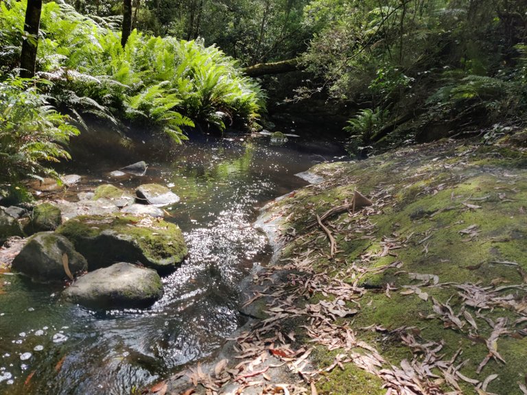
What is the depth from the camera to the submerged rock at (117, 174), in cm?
706.2
